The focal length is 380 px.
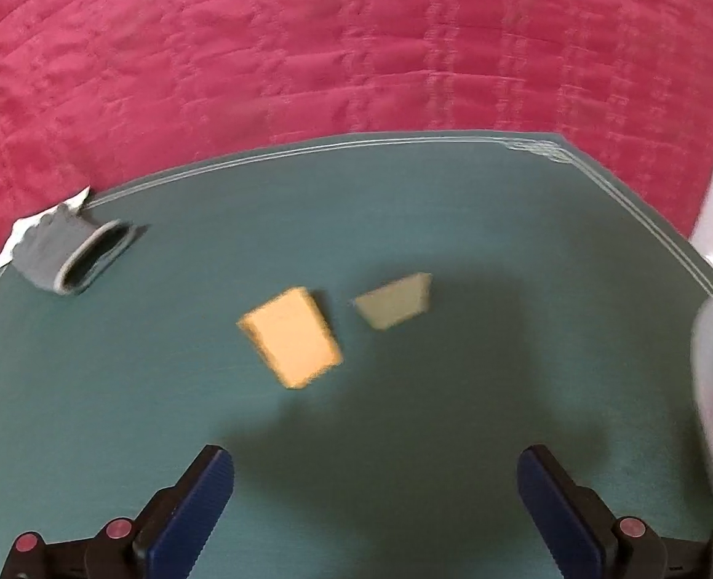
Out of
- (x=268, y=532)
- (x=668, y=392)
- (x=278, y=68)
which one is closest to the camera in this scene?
(x=268, y=532)

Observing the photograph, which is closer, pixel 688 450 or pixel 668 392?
pixel 688 450

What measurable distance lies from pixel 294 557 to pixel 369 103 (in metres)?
0.451

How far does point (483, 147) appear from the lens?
39.8 cm

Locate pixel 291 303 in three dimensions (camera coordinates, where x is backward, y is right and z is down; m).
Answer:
(-0.179, -0.031, 0.006)

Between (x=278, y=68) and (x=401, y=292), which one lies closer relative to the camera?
(x=401, y=292)

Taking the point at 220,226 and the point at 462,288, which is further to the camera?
the point at 220,226

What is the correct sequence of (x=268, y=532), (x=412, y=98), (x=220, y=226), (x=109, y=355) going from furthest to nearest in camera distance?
1. (x=412, y=98)
2. (x=220, y=226)
3. (x=109, y=355)
4. (x=268, y=532)

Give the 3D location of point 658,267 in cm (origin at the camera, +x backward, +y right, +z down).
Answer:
(-23.5, 24.1, -2.7)

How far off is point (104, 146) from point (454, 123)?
44.5cm

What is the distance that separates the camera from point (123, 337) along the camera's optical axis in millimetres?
209

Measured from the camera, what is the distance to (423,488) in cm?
13.4

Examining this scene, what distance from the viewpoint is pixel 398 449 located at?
0.149m

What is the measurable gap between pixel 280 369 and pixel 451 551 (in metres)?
0.110

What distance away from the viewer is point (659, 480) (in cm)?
11.8

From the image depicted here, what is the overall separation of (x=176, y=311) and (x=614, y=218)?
1.201 ft

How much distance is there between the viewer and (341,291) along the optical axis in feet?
0.739

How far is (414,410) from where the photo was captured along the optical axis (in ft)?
0.533

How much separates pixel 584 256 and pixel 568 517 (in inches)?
9.03

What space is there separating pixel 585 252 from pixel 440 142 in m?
0.226

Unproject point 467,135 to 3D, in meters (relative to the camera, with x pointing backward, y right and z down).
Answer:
(-0.430, 0.134, -0.194)

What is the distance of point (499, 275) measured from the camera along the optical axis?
0.753ft

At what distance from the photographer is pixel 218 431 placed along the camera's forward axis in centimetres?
15.9
